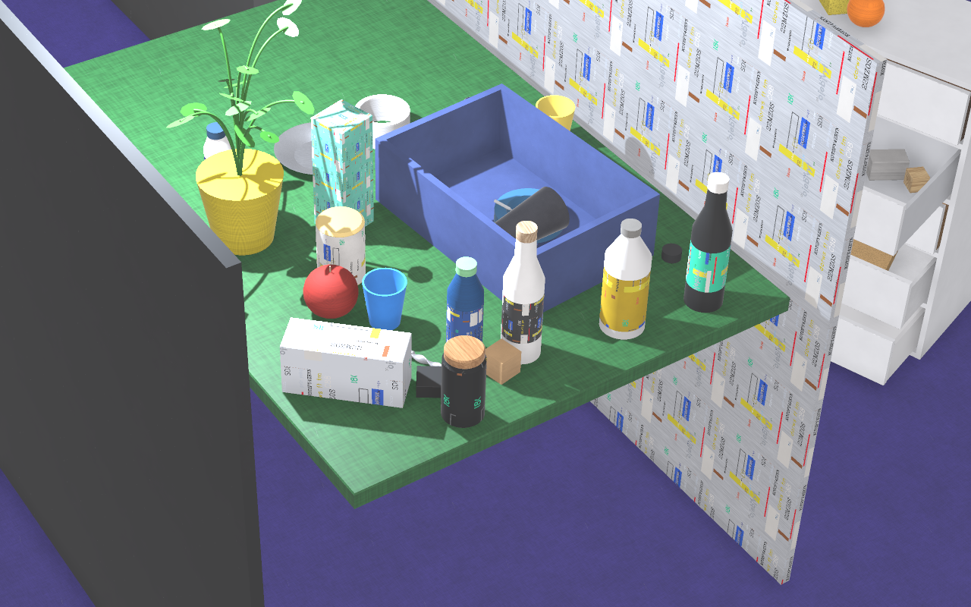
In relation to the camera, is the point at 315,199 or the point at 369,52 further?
the point at 369,52

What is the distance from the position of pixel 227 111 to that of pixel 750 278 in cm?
84.1

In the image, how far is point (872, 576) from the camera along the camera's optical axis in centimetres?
351.4

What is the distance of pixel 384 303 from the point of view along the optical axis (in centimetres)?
287.6

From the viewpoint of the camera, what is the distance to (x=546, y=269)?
291.2 centimetres

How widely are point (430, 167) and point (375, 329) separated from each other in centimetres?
48.7

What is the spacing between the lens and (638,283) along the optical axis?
2.857 metres

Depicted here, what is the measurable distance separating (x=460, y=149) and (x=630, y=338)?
0.498m

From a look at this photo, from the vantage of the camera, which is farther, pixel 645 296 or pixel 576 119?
pixel 576 119

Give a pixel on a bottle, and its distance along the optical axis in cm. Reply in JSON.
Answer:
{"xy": [626, 284], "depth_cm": 285.3}

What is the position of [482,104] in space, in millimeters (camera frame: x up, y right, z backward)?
(325, -4, -3199)

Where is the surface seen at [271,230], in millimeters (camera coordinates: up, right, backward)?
(114, -333, -3047)

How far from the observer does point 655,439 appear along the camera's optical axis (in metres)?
3.686

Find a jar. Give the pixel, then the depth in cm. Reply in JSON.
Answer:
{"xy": [463, 382], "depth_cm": 270.2}

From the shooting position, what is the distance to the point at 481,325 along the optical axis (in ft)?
9.324

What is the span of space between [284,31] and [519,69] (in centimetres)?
80.7

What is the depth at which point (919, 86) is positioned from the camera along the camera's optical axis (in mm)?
3613

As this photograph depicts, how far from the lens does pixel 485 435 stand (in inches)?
108.60

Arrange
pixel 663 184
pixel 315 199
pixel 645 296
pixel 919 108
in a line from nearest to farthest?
pixel 645 296, pixel 315 199, pixel 663 184, pixel 919 108
